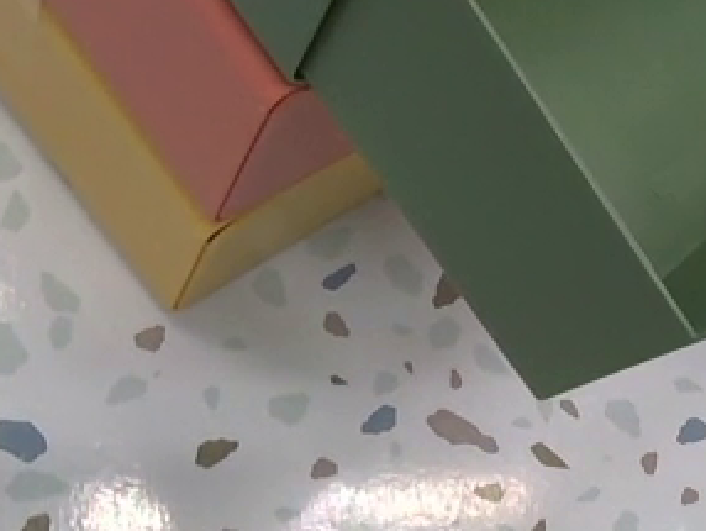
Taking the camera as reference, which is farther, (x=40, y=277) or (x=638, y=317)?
(x=40, y=277)

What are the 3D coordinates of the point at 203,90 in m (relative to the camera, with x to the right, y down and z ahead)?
(-0.033, -0.040, 0.240)

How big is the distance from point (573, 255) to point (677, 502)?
0.256 metres

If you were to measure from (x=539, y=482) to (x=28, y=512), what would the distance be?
0.183 metres

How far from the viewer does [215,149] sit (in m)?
0.251

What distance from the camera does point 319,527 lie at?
1.111ft

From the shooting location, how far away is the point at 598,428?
392mm

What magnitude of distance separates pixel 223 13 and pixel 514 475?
0.723 ft

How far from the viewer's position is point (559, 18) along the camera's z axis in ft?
0.851

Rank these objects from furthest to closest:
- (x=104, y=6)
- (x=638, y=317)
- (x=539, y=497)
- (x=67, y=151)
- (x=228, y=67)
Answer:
(x=539, y=497) → (x=67, y=151) → (x=104, y=6) → (x=228, y=67) → (x=638, y=317)

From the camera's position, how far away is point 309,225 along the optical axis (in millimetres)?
367

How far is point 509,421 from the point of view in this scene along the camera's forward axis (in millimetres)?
380

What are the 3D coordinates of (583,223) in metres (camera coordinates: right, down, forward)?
(0.042, -0.008, 0.172)

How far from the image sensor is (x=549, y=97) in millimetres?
249

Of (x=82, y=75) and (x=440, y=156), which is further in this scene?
(x=82, y=75)

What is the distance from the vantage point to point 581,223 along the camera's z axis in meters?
0.173

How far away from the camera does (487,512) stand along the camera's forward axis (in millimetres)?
361

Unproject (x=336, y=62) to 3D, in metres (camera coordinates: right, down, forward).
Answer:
(-0.002, -0.040, 0.203)

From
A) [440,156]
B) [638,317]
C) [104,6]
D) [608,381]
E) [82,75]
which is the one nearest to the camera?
[638,317]

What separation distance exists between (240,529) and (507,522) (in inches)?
4.03

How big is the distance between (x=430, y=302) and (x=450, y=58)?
8.55 inches

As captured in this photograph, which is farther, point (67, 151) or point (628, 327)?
point (67, 151)

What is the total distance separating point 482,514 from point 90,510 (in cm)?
13.9
